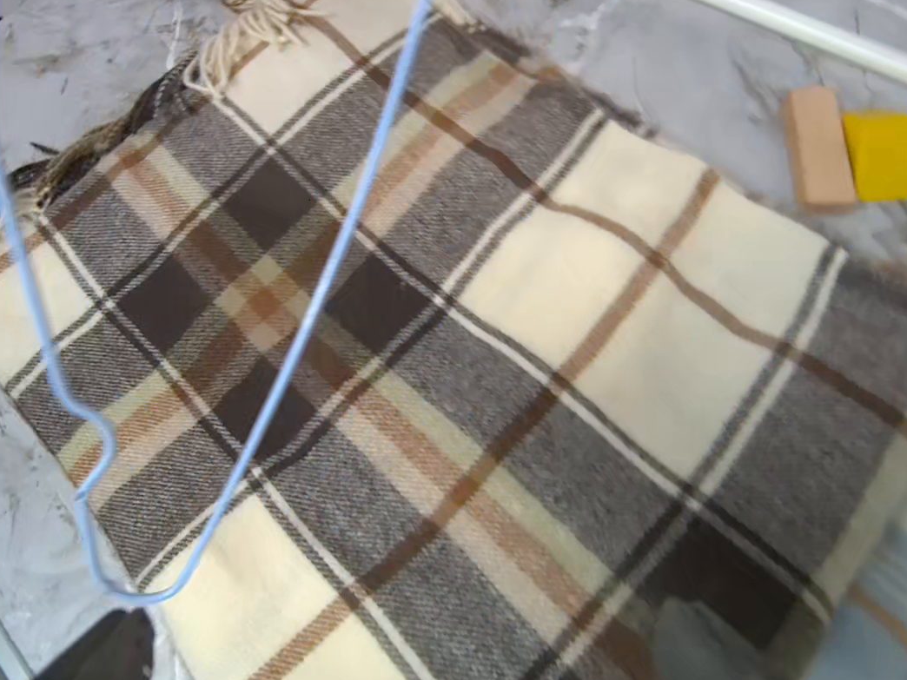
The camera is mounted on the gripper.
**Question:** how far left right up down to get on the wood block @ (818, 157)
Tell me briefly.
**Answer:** 8.9 inches right and 0.4 inches up, then it's aligned.

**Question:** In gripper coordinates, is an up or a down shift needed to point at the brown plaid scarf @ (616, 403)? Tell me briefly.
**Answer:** The gripper should go down.

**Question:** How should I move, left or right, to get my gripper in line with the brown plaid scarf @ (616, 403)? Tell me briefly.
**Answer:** Right, I think.

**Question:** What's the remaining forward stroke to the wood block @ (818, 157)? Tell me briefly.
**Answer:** Still 10.4 inches.

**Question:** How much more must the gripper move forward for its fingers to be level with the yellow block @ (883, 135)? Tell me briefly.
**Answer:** Close to 10.2 inches.

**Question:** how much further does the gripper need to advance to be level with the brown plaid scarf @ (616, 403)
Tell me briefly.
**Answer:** Around 6.7 inches to go.

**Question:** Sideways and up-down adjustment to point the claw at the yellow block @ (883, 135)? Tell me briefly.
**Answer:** Adjust 9.9 inches right and 0.9 inches up.

